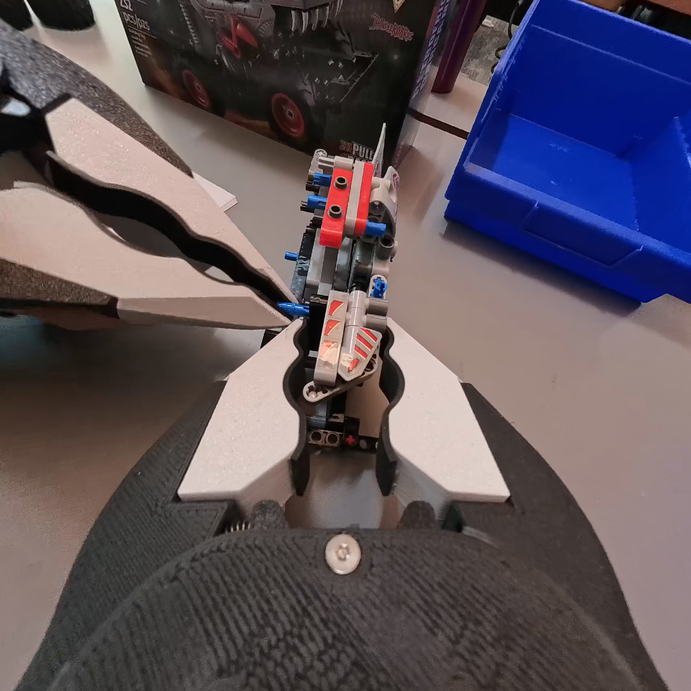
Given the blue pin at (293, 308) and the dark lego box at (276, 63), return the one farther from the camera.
The dark lego box.
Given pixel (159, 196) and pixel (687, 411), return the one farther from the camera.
Pixel (687, 411).
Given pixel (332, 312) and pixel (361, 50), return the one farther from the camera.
Pixel (361, 50).
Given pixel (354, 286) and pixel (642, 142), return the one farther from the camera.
Pixel (642, 142).
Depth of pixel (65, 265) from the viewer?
~88 millimeters.
